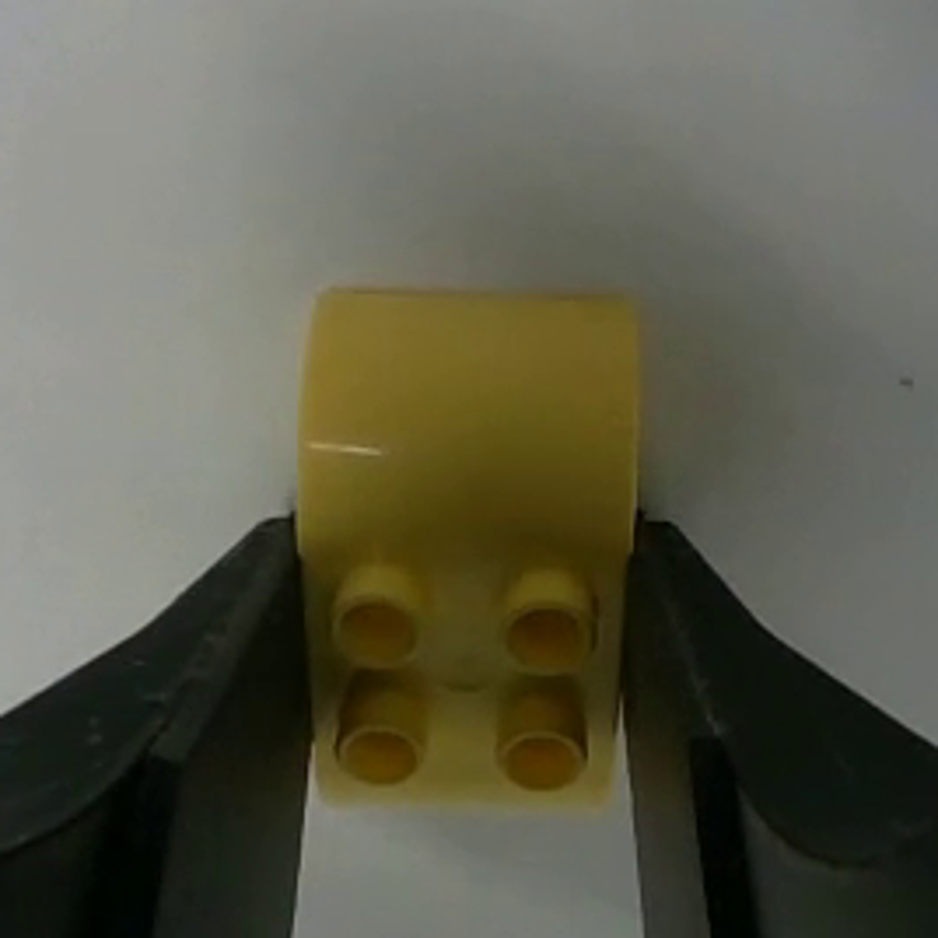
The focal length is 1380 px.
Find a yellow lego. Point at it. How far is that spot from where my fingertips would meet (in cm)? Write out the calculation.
Where the fingertips would meet: at (472, 558), depth ~ 14.9 cm
Yellow lego: at (470, 418), depth ~ 12.6 cm
Forward = object depth - fingertip depth = 12.6 - 14.9 = -2.3 cm
Right of the fingertips ~ 0.1 cm
Down from the fingertips ~ -1.6 cm
Straight-line distance = sqrt(forward**2 + right**2 + down**2) = sqrt((-2.3)**2 + 0.1**2 + (-1.6)**2) = 2.8 cm
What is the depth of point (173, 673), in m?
0.099
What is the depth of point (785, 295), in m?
0.137
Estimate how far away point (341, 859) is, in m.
0.183
